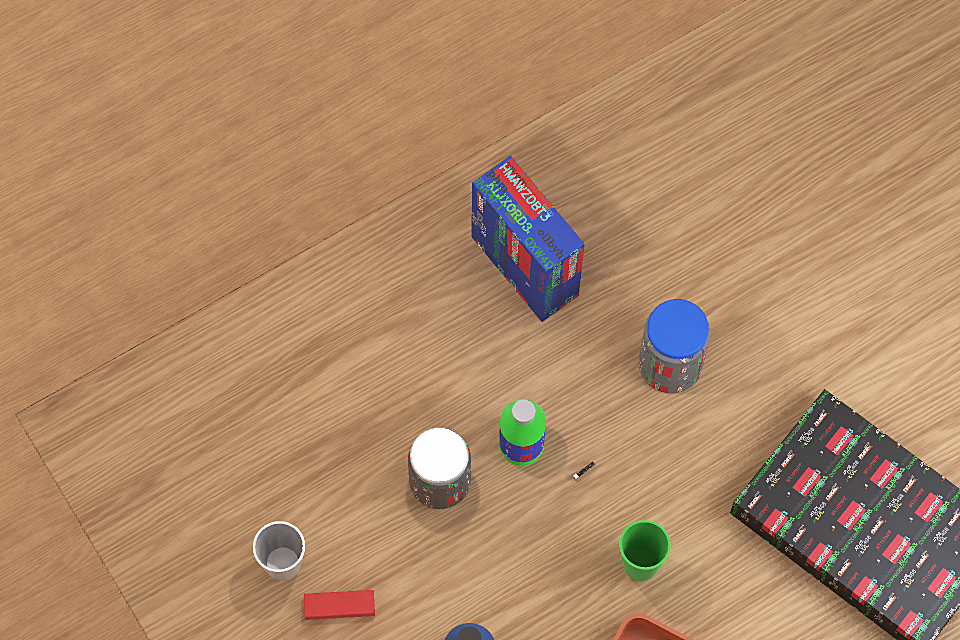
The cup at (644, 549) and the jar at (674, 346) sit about 0.28 meters from each other.
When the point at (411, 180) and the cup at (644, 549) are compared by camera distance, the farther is the point at (411, 180).
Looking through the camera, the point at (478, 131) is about 4.88 meters away.
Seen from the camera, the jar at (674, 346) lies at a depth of 3.65 meters.
